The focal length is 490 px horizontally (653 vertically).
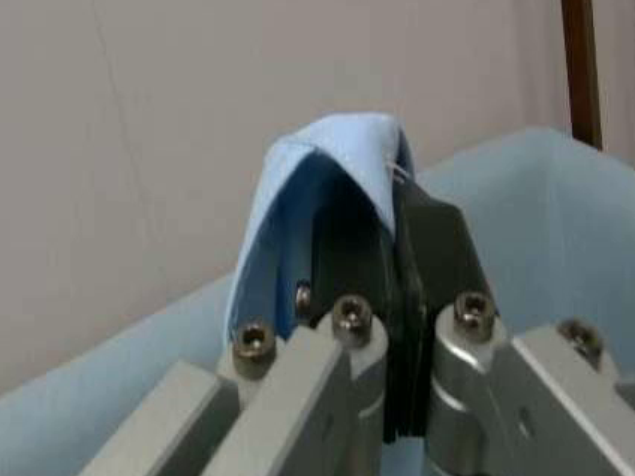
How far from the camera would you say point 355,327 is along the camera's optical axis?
9.6 centimetres

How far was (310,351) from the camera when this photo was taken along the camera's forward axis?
3.34 inches

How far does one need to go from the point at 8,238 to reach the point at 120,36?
0.220 metres

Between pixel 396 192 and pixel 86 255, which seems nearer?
pixel 396 192

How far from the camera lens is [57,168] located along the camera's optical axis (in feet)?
1.921

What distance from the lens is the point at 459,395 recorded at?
0.098 m

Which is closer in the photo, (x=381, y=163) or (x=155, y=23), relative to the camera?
(x=381, y=163)

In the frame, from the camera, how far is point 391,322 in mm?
105

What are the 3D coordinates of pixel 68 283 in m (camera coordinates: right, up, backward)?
(-0.308, -0.042, -0.611)

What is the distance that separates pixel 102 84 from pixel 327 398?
597mm

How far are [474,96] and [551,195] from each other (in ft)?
0.651

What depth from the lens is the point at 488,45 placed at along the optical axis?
0.843m

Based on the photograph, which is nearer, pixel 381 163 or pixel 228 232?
pixel 381 163

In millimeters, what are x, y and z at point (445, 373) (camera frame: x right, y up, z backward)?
(26, -20, -99)

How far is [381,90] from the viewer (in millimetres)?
758

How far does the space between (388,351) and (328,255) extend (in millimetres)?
26

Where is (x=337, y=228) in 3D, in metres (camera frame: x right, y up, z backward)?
(0.005, 0.002, -0.124)

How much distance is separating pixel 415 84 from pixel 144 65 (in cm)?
41.9

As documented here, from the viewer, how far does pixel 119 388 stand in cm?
54.2

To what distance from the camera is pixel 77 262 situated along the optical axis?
2.009ft

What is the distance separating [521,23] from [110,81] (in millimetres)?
707
